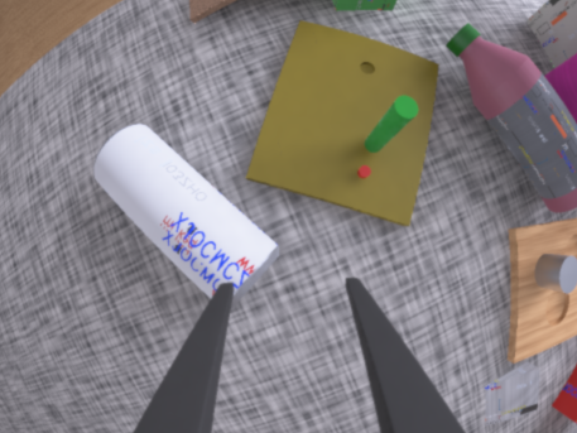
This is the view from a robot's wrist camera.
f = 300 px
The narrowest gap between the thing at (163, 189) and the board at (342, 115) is 2.2 centimeters.
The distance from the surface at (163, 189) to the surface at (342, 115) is 13.2 centimeters.
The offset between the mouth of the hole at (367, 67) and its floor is 0.4 centimeters.
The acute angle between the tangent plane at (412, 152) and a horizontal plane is 0 deg.
